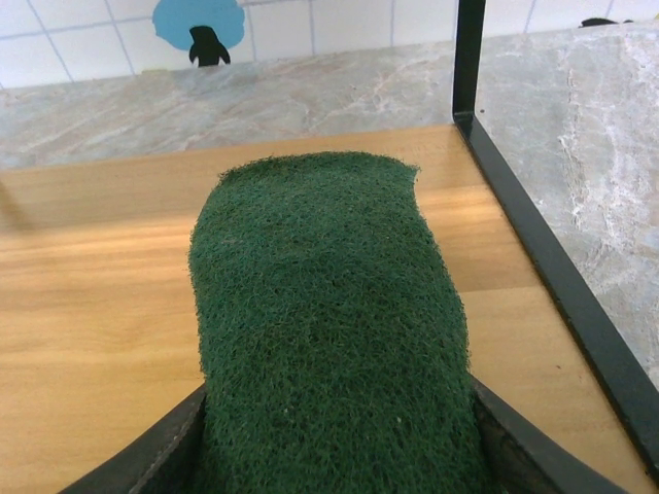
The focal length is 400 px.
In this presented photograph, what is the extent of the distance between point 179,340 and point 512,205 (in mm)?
135

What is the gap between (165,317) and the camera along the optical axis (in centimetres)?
13.9

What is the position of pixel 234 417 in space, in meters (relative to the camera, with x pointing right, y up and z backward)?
(-0.018, -0.032, -0.075)

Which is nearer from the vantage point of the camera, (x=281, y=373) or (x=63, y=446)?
(x=281, y=373)

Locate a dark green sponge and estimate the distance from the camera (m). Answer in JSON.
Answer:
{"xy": [330, 319], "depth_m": 0.084}

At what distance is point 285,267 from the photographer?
0.096m

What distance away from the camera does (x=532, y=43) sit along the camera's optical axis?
0.331 metres

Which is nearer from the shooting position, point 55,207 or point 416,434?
point 416,434

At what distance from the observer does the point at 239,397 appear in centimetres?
7.7

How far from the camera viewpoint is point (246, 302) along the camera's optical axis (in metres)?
0.091

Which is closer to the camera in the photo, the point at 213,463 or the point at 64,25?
the point at 213,463

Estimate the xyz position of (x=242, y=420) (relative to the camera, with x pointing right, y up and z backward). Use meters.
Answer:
(-0.017, -0.032, -0.074)

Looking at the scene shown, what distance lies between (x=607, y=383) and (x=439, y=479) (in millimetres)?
66

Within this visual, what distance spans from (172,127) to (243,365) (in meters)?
0.248

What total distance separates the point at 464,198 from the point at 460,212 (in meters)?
0.010

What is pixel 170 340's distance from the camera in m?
0.132

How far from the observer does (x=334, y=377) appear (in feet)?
0.249

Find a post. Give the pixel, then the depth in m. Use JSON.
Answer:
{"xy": [470, 57], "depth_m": 0.201}

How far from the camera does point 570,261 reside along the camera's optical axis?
13.6cm
